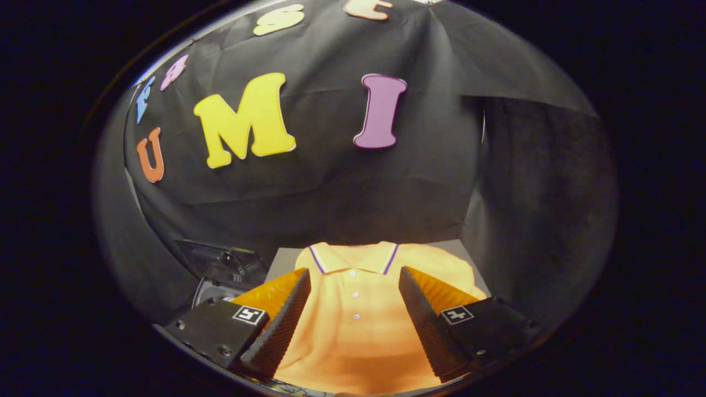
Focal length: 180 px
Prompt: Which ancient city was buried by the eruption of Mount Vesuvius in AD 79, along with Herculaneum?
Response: Pompeii was buried by that eruption.

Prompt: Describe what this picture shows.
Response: A fisheye view shows a gripper's two jaws in front of an orange collared shirt, with colourful letters on a black cloth backdrop behind it.

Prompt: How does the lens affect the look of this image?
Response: Fisheye distortion with dark, rounded edges

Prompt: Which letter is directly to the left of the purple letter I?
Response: The yellow letter M is to the left of the purple I.

Prompt: distance from the spot at (498,235) to the orange polo shirt at pixel (356,309)? Tell me briefly.
Response: ~0.523 m

